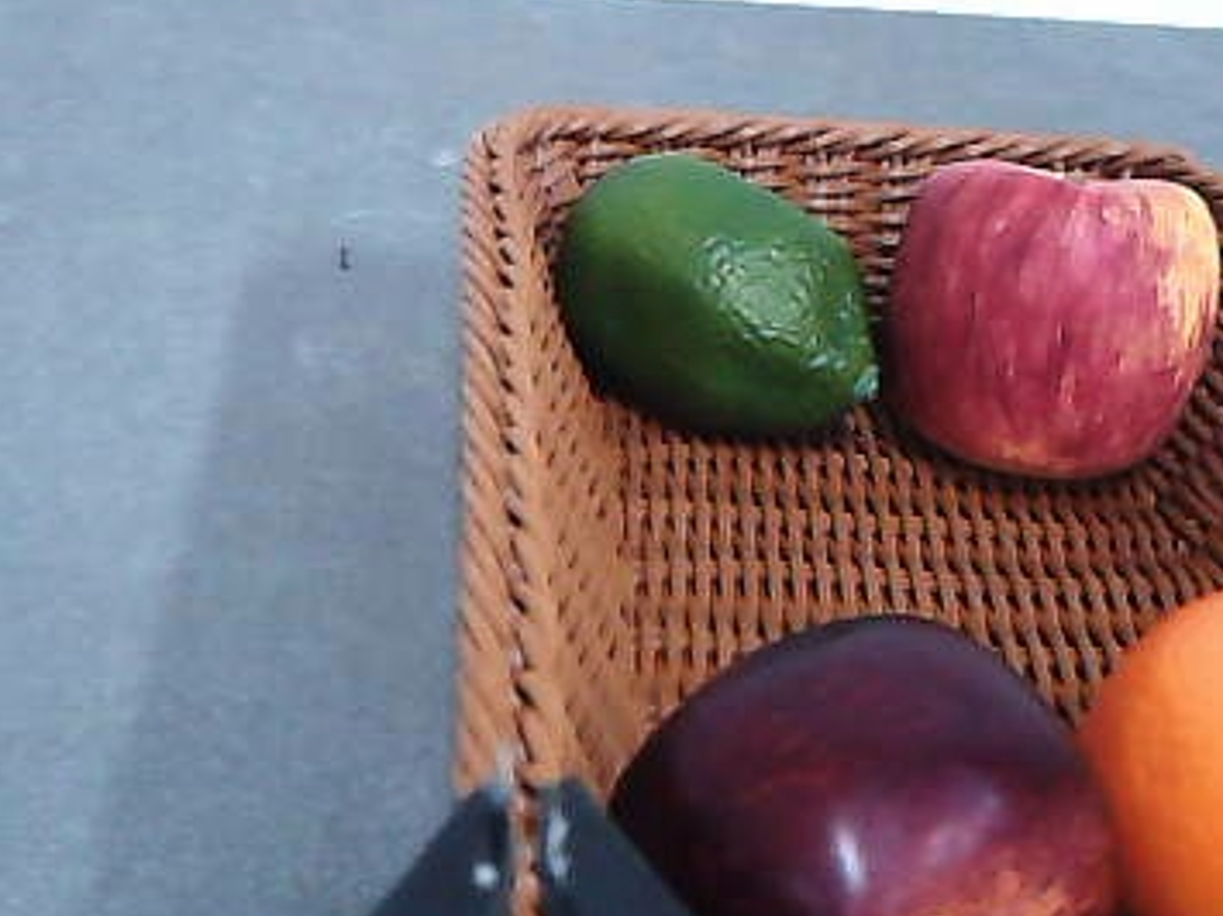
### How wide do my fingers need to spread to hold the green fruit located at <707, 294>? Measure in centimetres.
Roughly 5.6 cm

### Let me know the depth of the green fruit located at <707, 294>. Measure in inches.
Roughly 13.6 in

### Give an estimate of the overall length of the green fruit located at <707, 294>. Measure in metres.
Roughly 0.080 m

